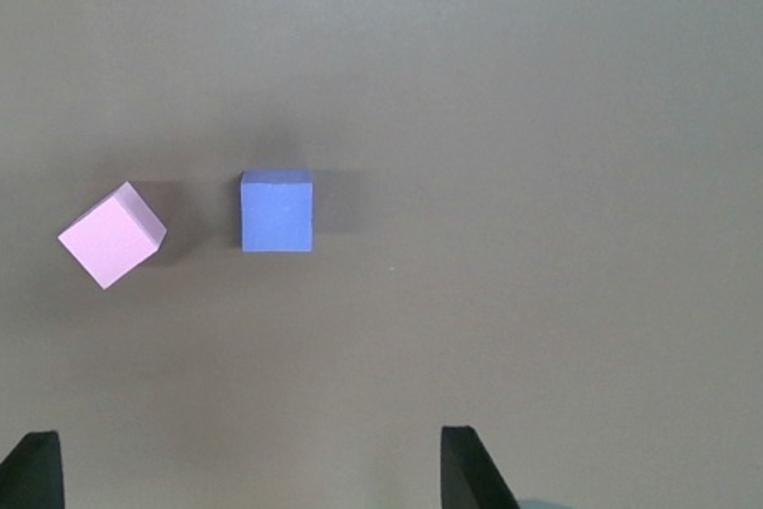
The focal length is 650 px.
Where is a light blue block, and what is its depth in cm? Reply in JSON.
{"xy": [275, 195], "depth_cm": 53.9}
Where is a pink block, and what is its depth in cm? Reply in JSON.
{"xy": [118, 235], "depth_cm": 54.0}
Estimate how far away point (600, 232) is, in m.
0.615
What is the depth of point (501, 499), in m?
0.115
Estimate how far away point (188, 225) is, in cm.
60.4
